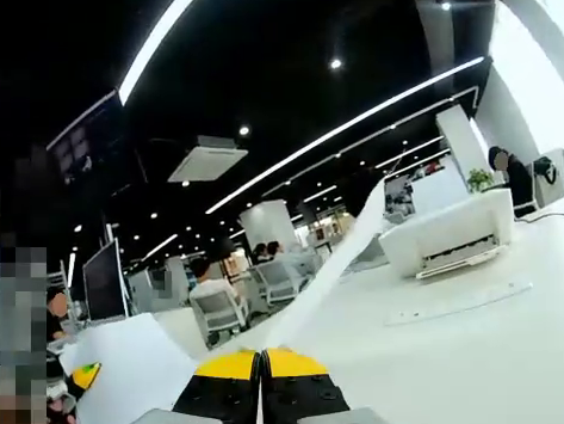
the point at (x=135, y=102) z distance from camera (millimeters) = 2175
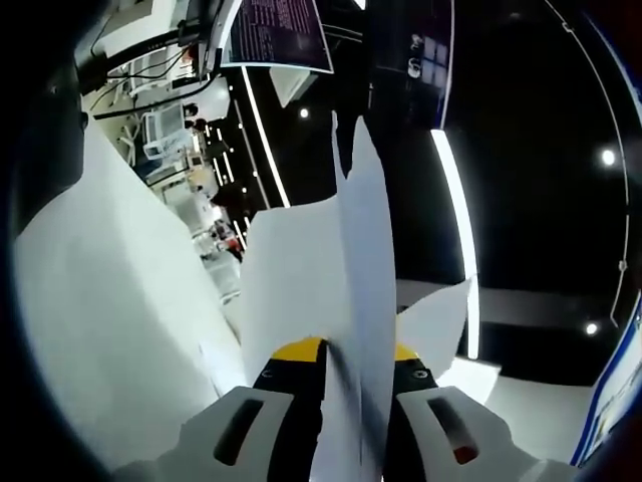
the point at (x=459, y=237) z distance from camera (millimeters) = 1652
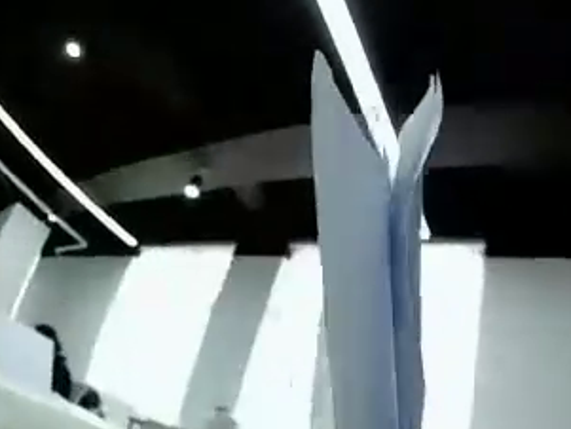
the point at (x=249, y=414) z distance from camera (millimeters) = 2814
